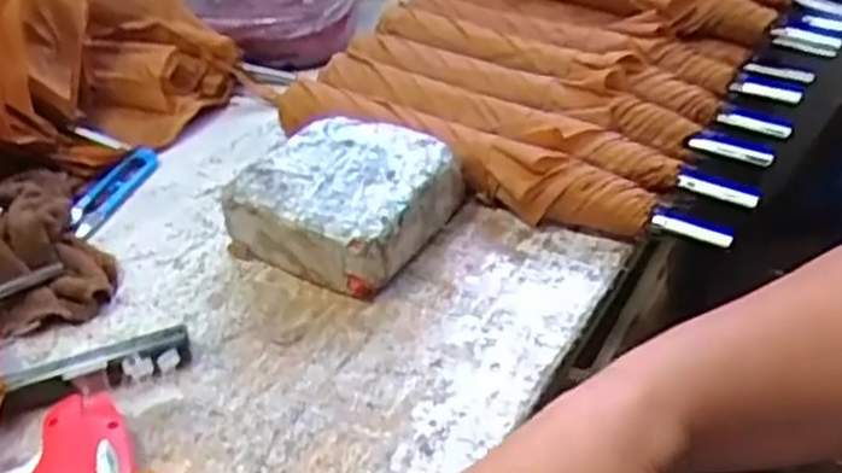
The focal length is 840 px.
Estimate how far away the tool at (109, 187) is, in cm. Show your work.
Edges: (72, 230), (152, 149)
Actual size parallel to the image plane ≈ 8.4 cm
Size in the image = sqrt((152 - 72)^2 + (230 - 149)^2) = 114 px
Depth = focal length * actual size / size in the image = 840 * 8.4 / 114 = 61.9 cm
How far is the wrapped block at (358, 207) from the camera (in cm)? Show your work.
Edges: (221, 196), (464, 196)
Actual size parallel to the image plane ≈ 15.9 cm
Size in the image = 464 - 221 = 243 px
Depth = focal length * actual size / size in the image = 840 * 15.9 / 243 = 55.0 cm
